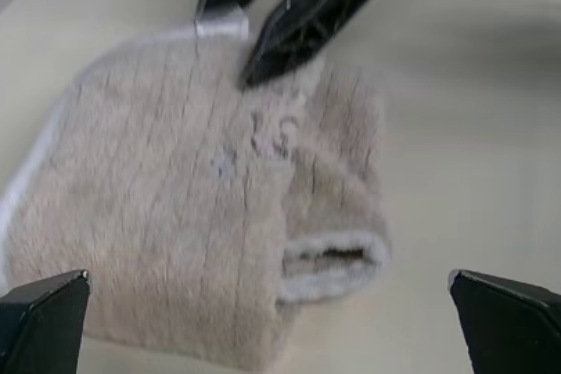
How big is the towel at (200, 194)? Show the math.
Real size: about 14.7 cm
Endpoints: (31, 152), (387, 241)
Size in the image = sqrt((387 - 31)^2 + (241 - 152)^2) = 367 px
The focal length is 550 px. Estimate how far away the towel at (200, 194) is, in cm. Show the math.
Depth = focal length * real size / size in the image = 550 * 14.7 / 367 = 22.0 cm
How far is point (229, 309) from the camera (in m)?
0.191
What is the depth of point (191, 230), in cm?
19.6
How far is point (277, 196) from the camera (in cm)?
20.4
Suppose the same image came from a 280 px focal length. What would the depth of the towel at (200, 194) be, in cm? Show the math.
Depth = focal length * real size / size in the image = 280 * 14.7 / 367 = 11.2 cm
